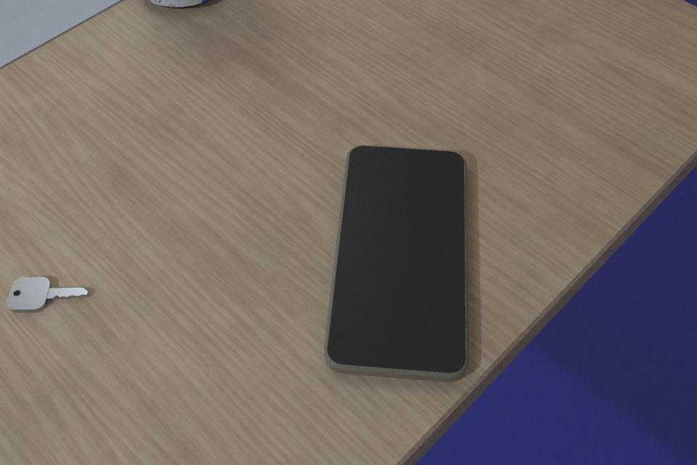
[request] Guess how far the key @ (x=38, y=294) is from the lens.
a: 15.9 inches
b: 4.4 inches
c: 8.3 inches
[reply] a
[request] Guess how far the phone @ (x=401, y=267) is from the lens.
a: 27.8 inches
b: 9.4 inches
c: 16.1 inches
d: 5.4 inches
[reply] c
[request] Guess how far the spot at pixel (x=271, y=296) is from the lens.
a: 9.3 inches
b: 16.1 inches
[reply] b
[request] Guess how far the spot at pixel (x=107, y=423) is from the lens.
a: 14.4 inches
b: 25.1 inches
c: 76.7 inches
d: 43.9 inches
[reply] a
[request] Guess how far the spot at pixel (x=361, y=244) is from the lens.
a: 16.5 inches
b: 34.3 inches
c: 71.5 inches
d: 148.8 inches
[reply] a
